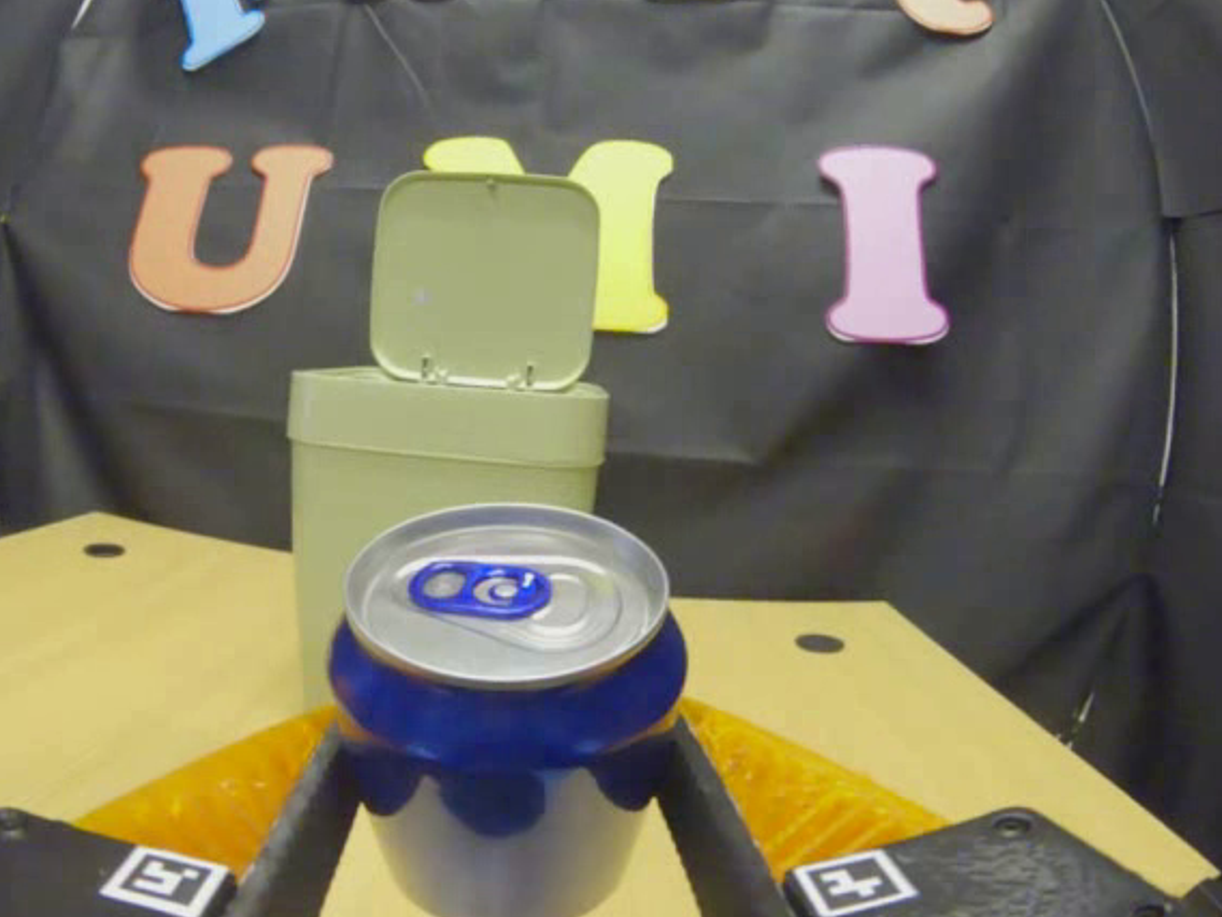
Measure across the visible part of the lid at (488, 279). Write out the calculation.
Actual size ≈ 19.1 cm
Endpoints: (372, 274), (595, 285)
Apparent size = sqrt((595 - 372)^2 + (285 - 274)^2) = 223 px
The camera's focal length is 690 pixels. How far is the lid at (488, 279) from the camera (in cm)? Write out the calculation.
Depth = focal length * actual size / apparent size = 690 * 19.1 / 223 = 59.1 cm
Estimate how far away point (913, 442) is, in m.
0.79
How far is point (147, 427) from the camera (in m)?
0.92
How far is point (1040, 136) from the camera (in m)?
0.70
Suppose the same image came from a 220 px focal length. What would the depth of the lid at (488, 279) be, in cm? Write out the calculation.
Depth = focal length * actual size / apparent size = 220 * 19.1 / 223 = 18.8 cm
